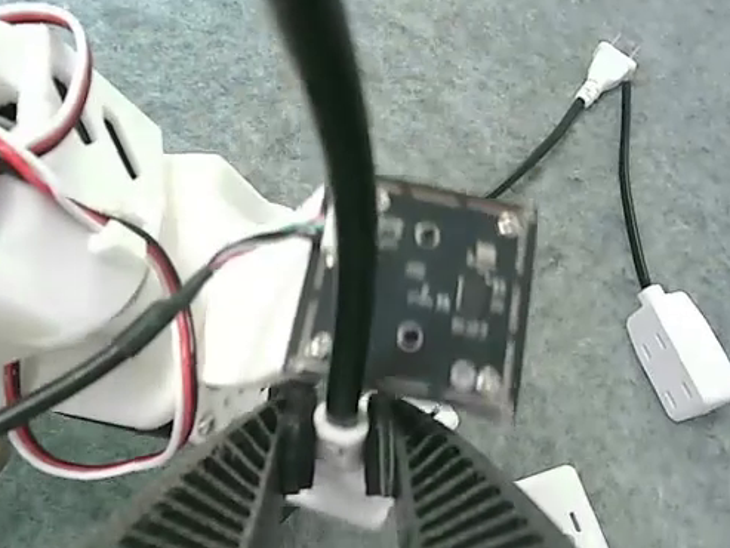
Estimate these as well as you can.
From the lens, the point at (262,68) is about 319 mm away.
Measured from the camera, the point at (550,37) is 357 mm away.
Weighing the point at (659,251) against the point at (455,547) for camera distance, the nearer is the point at (455,547).
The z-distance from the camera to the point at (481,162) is 319 mm.
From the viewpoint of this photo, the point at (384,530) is 249 mm away.
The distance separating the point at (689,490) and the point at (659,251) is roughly 110 mm.
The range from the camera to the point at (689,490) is 274 mm.
